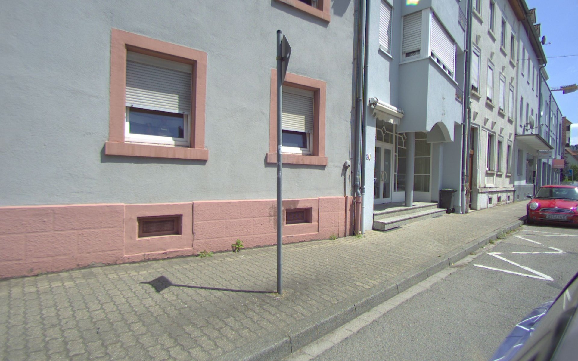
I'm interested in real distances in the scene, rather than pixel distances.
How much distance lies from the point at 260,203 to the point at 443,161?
9699 millimetres

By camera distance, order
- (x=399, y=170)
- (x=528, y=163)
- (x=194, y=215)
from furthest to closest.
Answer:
1. (x=528, y=163)
2. (x=399, y=170)
3. (x=194, y=215)

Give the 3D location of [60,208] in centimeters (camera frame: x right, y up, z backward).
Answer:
(-291, -39, -387)

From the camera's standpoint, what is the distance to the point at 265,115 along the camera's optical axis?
561 cm

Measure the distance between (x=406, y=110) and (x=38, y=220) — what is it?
27.6 feet

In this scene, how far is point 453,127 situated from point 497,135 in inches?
301

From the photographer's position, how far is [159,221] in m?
4.67

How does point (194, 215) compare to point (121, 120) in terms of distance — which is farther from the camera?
point (194, 215)

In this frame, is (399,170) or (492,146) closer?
(399,170)

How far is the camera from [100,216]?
410 centimetres

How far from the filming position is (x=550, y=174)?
33.7m

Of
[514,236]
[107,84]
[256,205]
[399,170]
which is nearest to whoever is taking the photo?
[107,84]

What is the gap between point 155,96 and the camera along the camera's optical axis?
470 centimetres

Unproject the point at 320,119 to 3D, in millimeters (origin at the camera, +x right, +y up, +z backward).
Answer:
(755, 1169, -6311)

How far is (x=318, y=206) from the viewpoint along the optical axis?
6.22 meters

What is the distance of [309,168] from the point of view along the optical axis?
6.18 meters

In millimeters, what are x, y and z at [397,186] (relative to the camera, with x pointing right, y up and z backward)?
(4283, -340, -11344)

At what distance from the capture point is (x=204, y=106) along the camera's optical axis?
16.3 feet

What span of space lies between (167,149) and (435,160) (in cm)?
1076

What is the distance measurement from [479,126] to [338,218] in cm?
1062

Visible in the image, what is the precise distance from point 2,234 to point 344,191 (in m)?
5.65

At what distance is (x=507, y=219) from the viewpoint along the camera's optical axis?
10231 mm

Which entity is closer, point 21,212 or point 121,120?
point 21,212
